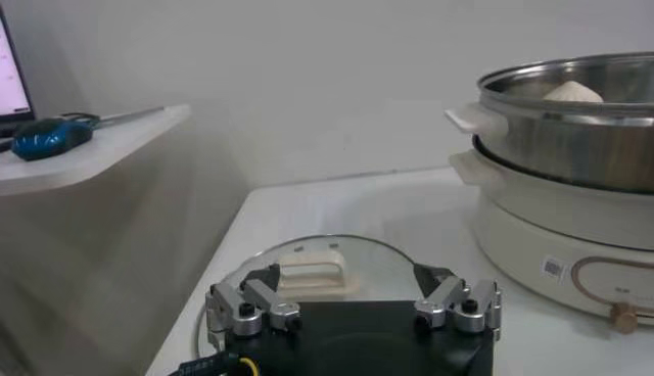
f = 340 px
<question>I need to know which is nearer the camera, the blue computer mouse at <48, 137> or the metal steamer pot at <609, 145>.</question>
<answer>The metal steamer pot</answer>
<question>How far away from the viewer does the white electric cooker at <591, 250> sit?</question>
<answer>12.0 inches</answer>
